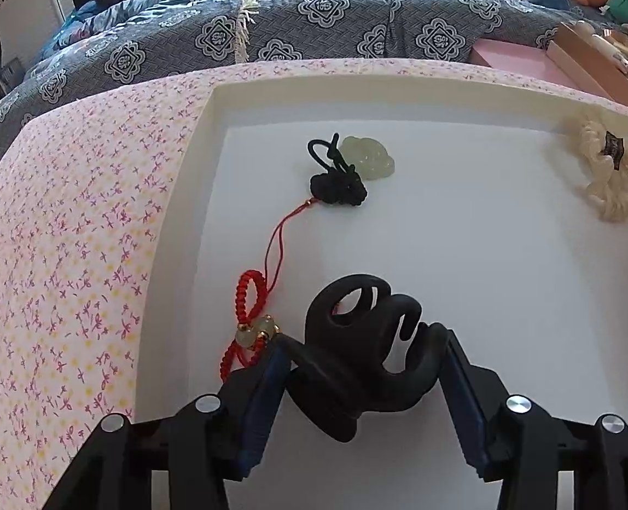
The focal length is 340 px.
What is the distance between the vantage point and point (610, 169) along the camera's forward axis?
0.138m

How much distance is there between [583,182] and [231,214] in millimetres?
218

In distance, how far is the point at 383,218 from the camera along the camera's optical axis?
16.0cm

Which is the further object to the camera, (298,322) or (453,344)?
(298,322)

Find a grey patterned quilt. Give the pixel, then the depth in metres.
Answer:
(263,28), 0.449 metres

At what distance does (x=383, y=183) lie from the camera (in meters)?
0.171

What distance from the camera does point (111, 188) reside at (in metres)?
0.192

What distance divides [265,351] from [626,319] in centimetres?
17.9

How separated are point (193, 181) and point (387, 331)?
115mm

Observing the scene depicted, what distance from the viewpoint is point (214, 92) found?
0.571ft

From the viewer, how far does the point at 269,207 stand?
0.168m

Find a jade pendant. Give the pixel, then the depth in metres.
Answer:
(370,161), 0.170 metres

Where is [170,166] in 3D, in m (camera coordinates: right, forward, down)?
(-0.092, 0.195, -0.055)

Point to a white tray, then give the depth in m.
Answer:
(197, 214), 0.160 m

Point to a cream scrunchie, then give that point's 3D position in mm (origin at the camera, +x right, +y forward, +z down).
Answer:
(616, 176), at (196, 151, -54)

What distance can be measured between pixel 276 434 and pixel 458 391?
72 mm

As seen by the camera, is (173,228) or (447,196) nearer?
(173,228)

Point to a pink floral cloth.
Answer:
[60, 264]

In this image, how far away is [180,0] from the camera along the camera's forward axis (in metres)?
0.883

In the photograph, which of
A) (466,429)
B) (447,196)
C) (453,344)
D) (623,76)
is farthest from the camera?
(623,76)

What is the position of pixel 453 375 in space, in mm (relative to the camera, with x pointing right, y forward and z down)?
(39, 87, 35)

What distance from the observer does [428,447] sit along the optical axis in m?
0.108
